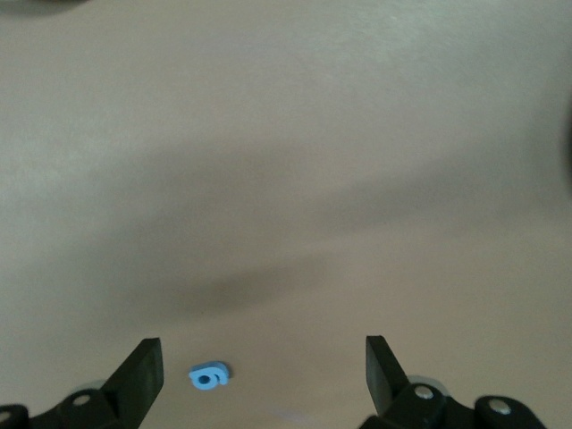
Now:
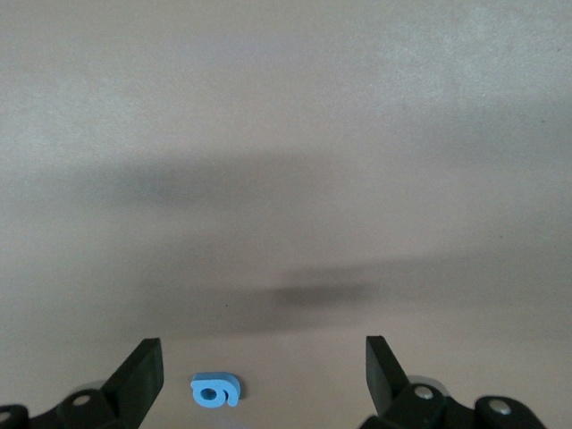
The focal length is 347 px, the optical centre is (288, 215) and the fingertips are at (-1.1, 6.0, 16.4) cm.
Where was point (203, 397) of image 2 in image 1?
[200, 382]
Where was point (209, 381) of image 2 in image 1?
[204, 369]
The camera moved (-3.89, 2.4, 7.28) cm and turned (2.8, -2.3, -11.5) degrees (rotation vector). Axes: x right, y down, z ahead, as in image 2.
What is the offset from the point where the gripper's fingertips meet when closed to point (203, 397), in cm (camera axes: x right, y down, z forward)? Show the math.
In image 1: (200, 382)
Lens distortion: small
Without the rotation = (200, 382) rotated by (-2.8, 2.3, 11.5) degrees = (179, 381)
Parallax in x = 179 - 203 = -24 px
Pixels from centre = 179 - 288 = -109 px
Depth = (focal length * move right - pixels from centre * move ahead) / parallax = (347 * (-3.89) - (-109) * 7.28) / (-24) = (-1349.83 - (-793.52)) / (-24) = -556.31 / (-24) = 23.2 cm
Right of the camera = (x - centre x) * depth / focal length = (203 - 288) * 23.2 / 347 = -5.7 cm
Down from the camera = (y - centre y) * depth / focal length = (397 - 215) * 23.2 / 347 = 12.2 cm
Offset = (right, down, depth) - fingertips = (-5.7, 12.2, 23.2) - (-1.1, 6.0, 16.4) = (-4.6, 6.2, 6.8) cm
Between the fingers? no
